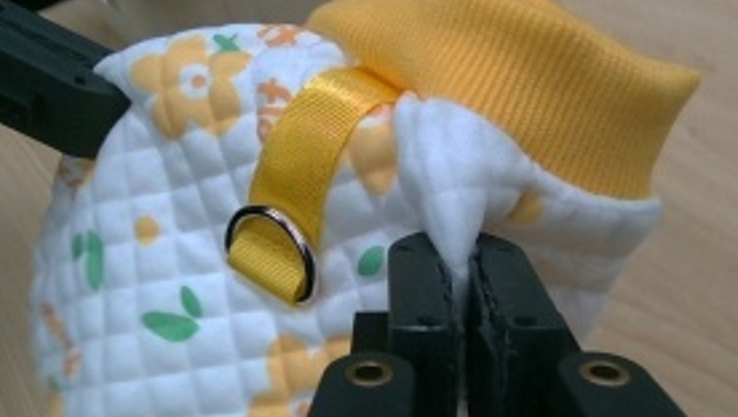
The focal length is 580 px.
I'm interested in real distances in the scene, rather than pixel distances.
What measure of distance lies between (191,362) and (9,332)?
0.555ft

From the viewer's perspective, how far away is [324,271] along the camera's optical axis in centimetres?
11.5

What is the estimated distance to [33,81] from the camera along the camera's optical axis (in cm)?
14.4

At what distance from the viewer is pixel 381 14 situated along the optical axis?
0.392 feet

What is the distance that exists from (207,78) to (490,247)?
71 millimetres

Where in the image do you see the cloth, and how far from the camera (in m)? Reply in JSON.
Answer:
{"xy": [450, 223], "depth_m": 0.094}

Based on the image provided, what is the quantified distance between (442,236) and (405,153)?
1.7 centimetres

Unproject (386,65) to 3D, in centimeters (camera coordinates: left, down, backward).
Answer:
(-0.4, -2.8, -11.5)

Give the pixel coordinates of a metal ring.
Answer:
[276,236]

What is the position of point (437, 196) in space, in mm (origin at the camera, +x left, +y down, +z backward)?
(-11, -2, -95)

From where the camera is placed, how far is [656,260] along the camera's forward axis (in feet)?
0.723

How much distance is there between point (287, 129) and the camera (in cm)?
11.1

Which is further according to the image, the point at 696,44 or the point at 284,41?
the point at 696,44

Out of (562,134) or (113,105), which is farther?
(113,105)

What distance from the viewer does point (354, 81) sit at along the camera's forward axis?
113 millimetres

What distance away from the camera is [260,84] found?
12.3cm

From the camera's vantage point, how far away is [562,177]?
0.103 meters

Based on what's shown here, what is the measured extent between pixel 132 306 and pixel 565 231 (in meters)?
0.096

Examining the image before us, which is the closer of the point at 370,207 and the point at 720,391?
the point at 370,207
